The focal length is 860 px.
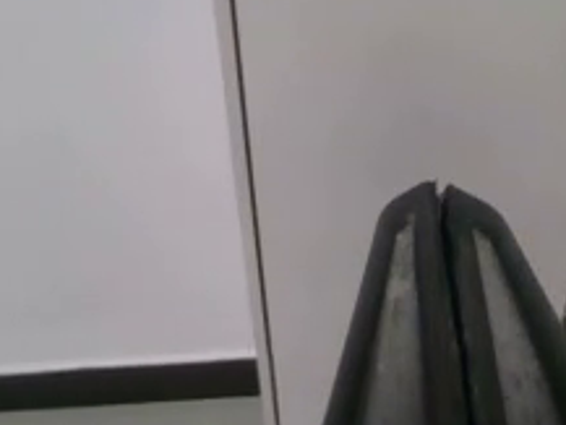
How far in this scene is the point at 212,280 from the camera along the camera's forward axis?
102.6 centimetres

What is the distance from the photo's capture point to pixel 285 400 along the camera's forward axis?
2.369 ft

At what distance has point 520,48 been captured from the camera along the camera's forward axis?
0.516 metres

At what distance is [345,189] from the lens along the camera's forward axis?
578 mm

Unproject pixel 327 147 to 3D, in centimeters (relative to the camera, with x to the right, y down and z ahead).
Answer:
(2.9, -4.2, 55.3)

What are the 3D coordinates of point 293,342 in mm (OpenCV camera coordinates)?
(9, 104, 676)

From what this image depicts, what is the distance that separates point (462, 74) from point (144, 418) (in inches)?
30.24

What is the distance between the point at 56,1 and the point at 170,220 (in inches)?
10.63

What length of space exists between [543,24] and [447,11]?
6.2 cm

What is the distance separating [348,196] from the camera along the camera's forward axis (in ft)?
1.913

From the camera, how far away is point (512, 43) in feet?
1.685

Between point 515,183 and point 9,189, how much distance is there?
562 millimetres

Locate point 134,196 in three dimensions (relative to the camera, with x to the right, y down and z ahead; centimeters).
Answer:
(-15.7, -1.6, 94.0)

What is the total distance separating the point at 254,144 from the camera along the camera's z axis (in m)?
0.547

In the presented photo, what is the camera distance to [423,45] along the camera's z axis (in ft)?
1.677

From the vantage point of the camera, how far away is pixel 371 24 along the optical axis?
500mm
